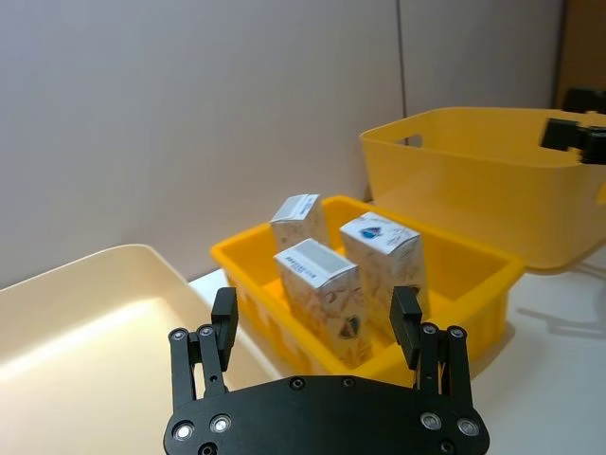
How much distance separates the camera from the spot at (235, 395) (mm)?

It's roughly 126 millimeters from the lens.

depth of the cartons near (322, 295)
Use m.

It's about 0.249 meters away.

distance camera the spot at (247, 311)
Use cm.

The spot at (247, 311) sits about 36.7 centimeters away.

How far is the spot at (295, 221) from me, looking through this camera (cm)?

The camera is 34.4 centimeters from the spot at (295, 221).

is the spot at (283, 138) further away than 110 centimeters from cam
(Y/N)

N

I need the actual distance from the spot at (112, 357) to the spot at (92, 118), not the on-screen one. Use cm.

Around 24.1 centimeters.

